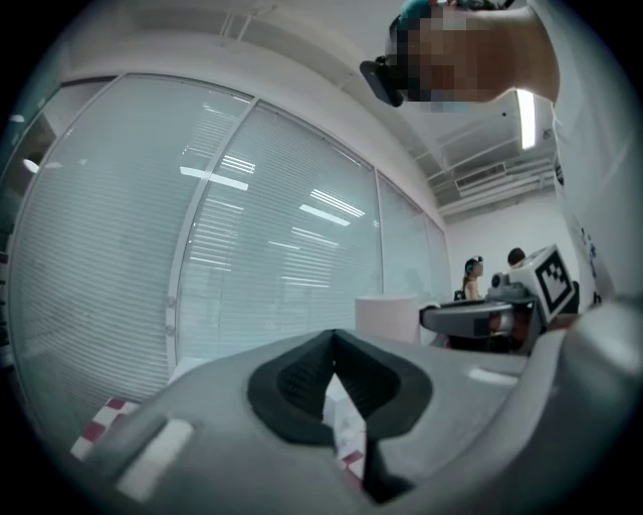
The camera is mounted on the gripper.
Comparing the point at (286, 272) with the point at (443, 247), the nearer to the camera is the point at (286, 272).
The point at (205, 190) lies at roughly 54 cm from the camera.
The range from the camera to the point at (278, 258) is 71 cm.
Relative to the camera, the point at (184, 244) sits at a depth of 47 cm.
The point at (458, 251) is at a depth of 251 cm.
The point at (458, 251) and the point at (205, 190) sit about 383 cm from each other.
